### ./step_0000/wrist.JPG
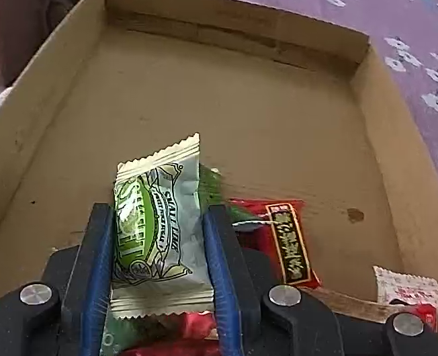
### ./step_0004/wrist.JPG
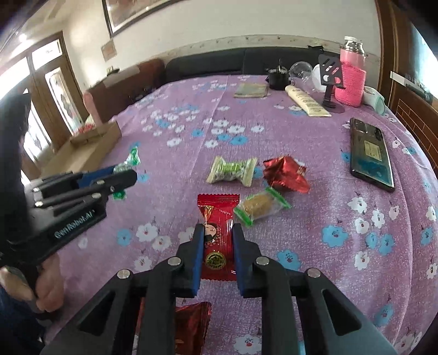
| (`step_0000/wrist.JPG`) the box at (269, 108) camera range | 25.5 cm |
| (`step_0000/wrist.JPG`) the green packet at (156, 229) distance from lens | 11.1 cm |
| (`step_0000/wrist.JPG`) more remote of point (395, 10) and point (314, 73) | point (395, 10) |
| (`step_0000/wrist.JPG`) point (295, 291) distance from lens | 8.7 cm |
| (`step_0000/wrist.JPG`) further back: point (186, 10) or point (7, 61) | point (7, 61) |
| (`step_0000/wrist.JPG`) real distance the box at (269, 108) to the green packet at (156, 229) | 16.3 cm |
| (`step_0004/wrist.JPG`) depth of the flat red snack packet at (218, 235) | 11.1 cm |
